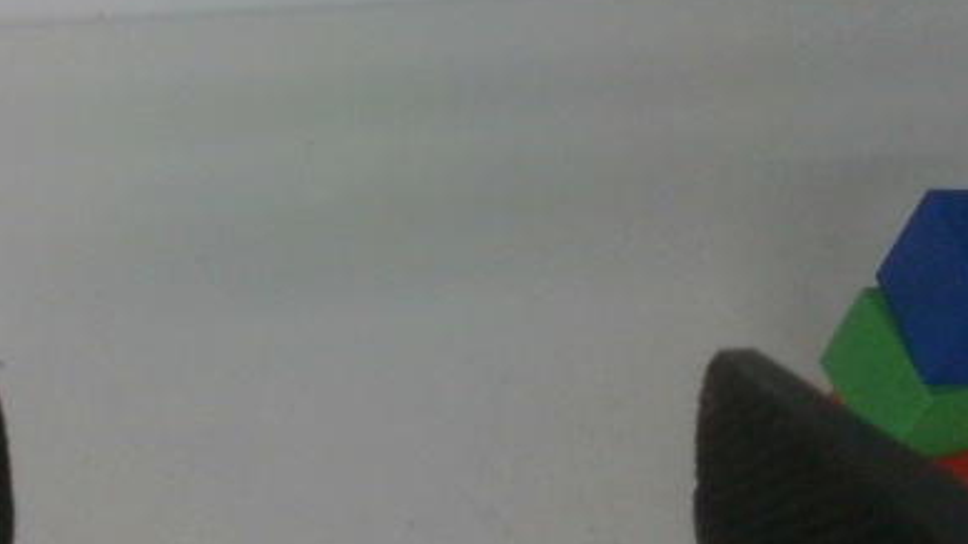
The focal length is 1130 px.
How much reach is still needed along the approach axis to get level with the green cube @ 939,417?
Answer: 9.7 inches from the fingertips.
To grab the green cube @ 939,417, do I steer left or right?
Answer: The green cube @ 939,417? right.
